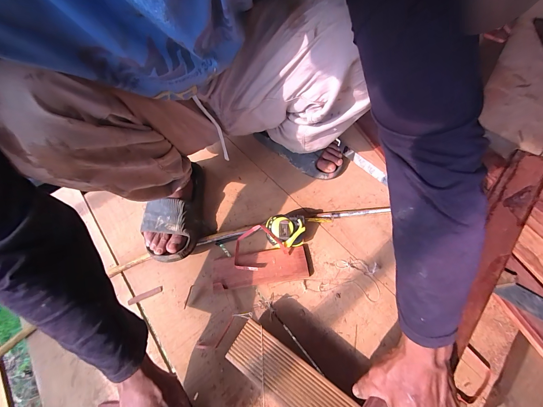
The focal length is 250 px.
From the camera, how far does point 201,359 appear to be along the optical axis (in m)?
0.434

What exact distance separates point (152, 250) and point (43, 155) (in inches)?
13.45

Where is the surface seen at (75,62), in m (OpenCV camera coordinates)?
(-0.146, -0.104, 0.183)

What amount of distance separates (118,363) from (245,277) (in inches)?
9.27

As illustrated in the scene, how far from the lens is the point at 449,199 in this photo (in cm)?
22.2

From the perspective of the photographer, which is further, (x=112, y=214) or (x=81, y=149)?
(x=112, y=214)

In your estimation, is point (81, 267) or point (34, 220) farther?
point (81, 267)

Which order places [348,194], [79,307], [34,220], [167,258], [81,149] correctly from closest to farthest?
[81,149] < [34,220] < [79,307] < [167,258] < [348,194]

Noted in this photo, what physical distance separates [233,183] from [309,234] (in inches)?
9.05

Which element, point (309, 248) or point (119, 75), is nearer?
point (119, 75)

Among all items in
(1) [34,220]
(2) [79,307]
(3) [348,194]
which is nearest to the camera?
(1) [34,220]

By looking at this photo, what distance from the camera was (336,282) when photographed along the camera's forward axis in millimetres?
489

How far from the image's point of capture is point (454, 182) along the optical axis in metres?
0.217

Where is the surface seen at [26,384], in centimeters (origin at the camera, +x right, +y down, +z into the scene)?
(-44.9, 33.2, 45.4)

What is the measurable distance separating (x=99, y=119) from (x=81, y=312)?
0.226m

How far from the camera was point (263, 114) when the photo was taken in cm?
38.1

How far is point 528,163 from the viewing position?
1.623ft

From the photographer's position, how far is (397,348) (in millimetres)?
308

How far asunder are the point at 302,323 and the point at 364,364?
11.8 centimetres

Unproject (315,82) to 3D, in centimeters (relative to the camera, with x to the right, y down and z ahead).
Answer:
(5.2, -14.2, 29.1)

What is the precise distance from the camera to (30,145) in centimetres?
18.8

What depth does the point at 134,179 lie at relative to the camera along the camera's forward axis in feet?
1.001

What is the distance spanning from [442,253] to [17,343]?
0.712 metres
